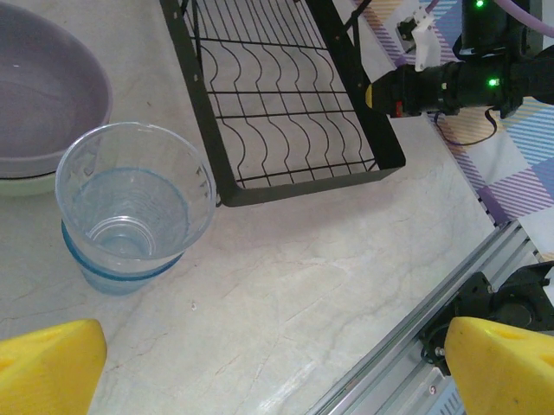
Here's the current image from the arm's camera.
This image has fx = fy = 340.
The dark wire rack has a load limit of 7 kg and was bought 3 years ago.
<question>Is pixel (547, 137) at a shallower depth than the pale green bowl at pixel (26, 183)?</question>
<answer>no</answer>
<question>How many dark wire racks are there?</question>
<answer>There is one dark wire rack.</answer>
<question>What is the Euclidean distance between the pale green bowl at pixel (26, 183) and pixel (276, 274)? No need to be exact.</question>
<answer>Measured in 3D, the distance from the pale green bowl at pixel (26, 183) to pixel (276, 274) is 0.27 metres.</answer>
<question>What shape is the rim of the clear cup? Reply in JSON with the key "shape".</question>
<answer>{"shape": "round"}</answer>
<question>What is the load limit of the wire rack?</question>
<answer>7 kg</answer>
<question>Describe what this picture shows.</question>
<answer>A robot gripper's yellow fingers are over a pale marbled surface with stacked cups, bowls and a dark wire rack, while another robotic arm is visible at the upper right.</answer>
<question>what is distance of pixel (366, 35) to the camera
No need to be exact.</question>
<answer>The camera is separated from pixel (366, 35) by 0.71 metres.</answer>
